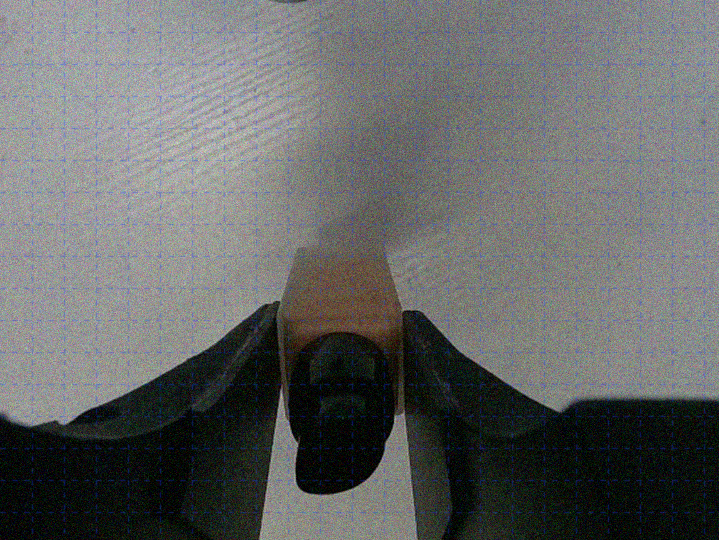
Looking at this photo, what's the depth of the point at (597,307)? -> ~222mm
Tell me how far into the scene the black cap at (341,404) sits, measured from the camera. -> ~104mm
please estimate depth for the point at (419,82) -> ~188mm
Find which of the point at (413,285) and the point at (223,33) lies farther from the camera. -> The point at (413,285)
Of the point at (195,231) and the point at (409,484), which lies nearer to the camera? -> The point at (195,231)
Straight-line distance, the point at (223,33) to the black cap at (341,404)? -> ~141mm
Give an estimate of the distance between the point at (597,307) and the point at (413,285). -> ~81mm
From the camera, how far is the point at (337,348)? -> ~118mm
